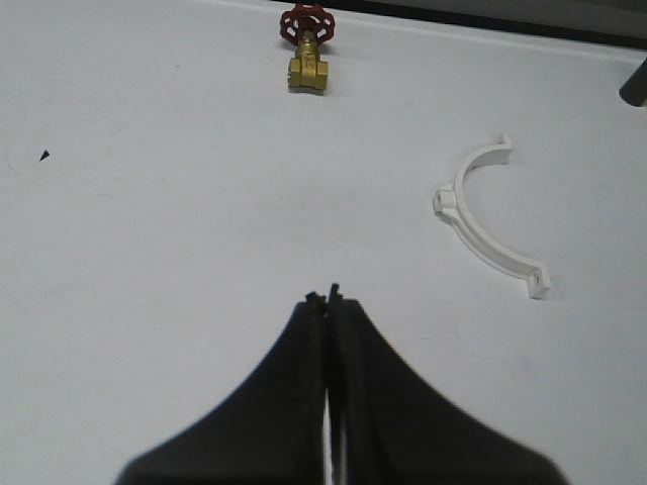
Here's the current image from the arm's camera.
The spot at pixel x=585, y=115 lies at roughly 20.0 in from the camera.
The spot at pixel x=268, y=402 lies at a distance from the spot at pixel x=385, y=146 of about 14.9 in.
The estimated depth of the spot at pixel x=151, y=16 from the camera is 18.8 in.
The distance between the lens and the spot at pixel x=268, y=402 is 3.0 in.
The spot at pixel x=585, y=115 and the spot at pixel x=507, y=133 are 4.0 in apart.
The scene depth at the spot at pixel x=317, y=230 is 14.8 in.
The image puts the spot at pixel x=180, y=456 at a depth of 2.4 in.
